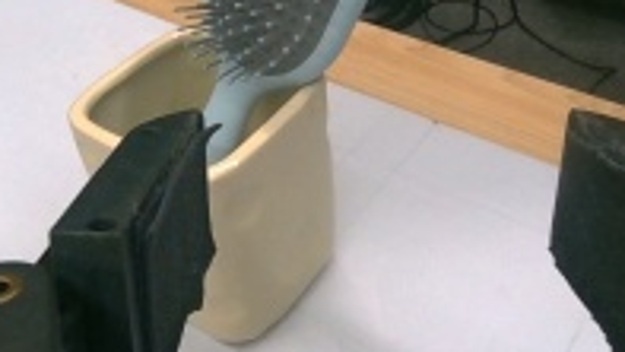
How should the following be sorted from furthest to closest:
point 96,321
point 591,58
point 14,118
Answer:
point 591,58 > point 14,118 > point 96,321

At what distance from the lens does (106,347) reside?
7.5 centimetres

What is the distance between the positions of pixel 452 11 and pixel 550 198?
1.471 m

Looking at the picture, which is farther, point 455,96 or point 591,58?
point 591,58

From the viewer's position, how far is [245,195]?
0.246 m

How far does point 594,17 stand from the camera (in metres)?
1.701

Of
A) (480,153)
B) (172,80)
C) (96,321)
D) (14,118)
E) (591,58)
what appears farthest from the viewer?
(591,58)

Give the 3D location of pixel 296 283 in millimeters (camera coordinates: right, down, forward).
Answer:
(-7, 47, 307)

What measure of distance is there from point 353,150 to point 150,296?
1.061 ft

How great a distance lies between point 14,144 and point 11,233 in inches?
3.00

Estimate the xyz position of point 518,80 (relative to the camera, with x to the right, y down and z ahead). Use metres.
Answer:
(0.141, -0.065, 0.465)

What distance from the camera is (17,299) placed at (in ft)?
0.219

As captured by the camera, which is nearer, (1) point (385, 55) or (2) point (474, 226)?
(2) point (474, 226)

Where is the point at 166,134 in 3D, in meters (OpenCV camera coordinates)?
(-0.020, -0.006, 0.096)

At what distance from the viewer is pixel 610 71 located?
5.033ft

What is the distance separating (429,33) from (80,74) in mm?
1318

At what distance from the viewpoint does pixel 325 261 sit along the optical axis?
32.5cm

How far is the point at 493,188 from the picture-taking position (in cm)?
36.8

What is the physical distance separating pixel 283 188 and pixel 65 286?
192 millimetres

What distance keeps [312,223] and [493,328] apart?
9.3cm

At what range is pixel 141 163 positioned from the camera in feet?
0.287

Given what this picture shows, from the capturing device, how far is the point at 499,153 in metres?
0.387

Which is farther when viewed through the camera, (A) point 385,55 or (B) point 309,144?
(A) point 385,55
